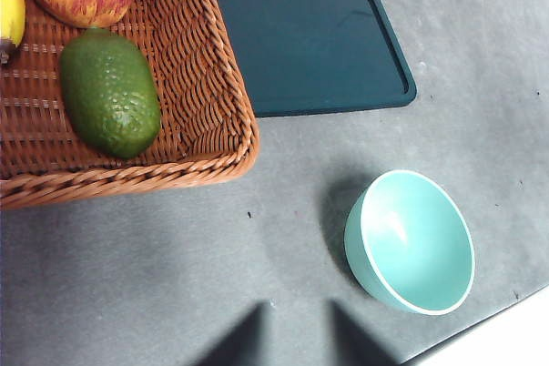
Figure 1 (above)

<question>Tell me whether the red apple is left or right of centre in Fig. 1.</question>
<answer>left</answer>
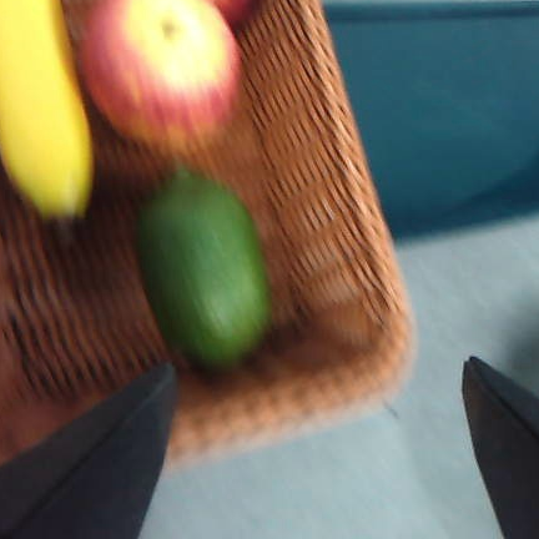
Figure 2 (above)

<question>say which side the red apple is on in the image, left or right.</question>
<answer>left</answer>
